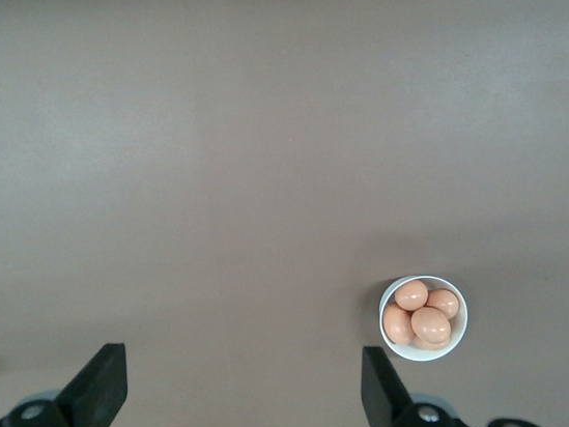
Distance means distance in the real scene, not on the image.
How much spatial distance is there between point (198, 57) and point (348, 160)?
0.248m

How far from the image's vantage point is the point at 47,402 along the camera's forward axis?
0.359 ft

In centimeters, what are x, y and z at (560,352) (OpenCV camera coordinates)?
(40.7, 20.6, 60.0)

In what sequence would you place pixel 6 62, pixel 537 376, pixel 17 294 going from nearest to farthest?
pixel 6 62 → pixel 17 294 → pixel 537 376

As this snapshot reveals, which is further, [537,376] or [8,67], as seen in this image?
[537,376]

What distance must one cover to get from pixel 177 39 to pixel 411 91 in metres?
0.326

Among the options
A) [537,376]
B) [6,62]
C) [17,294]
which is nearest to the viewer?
[6,62]

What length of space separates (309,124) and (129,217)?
28.3cm

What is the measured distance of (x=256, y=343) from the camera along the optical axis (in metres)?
0.584

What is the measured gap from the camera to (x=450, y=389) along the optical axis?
1.970ft

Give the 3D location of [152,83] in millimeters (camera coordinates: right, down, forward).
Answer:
(-179, -177, 537)

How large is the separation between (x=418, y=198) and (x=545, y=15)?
0.299 meters

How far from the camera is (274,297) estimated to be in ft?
1.895

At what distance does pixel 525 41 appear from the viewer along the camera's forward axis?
547mm

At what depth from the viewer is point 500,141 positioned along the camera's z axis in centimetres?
56.2

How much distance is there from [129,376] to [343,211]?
395mm

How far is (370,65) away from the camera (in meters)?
0.544

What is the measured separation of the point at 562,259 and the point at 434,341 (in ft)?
0.795

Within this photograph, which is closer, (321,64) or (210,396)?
(321,64)

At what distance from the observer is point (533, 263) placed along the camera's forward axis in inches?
22.98

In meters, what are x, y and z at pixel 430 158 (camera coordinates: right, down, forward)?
(0.203, -0.077, 0.561)

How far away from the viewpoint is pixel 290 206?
56.3 cm

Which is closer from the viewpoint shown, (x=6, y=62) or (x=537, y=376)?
(x=6, y=62)
